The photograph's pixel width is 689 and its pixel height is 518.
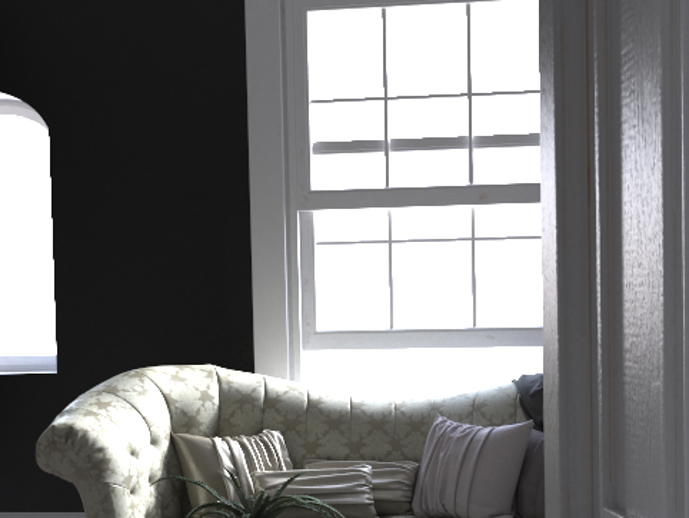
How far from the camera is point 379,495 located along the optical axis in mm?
5594

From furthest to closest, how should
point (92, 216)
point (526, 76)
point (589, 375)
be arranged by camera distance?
point (92, 216) → point (526, 76) → point (589, 375)

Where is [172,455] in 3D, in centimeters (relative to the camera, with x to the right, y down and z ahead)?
(-77, 88, 568)

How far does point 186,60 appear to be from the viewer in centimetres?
684

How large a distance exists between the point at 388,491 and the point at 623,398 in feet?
15.1

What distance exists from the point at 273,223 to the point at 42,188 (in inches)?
61.2

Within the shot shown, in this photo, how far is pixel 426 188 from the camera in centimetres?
646

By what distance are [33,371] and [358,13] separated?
2.70 m

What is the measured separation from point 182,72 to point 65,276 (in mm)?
1256

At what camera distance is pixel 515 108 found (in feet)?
21.1

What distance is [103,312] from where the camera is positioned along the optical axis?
687cm

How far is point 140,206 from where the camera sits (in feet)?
22.5

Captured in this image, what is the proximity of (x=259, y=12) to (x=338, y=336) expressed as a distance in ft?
5.56

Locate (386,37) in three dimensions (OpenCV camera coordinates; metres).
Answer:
(0.22, -1.11, 6.56)

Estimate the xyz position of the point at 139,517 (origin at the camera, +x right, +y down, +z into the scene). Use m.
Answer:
(-0.85, 1.07, 5.23)

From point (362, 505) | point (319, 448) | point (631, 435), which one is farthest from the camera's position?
point (319, 448)

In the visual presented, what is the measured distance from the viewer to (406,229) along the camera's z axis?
655 cm

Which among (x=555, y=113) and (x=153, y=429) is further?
(x=153, y=429)

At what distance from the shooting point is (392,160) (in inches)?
257

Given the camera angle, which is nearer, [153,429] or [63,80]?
[153,429]

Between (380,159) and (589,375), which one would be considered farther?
(380,159)

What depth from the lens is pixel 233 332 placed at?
22.1ft

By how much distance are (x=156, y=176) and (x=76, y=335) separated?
96 cm
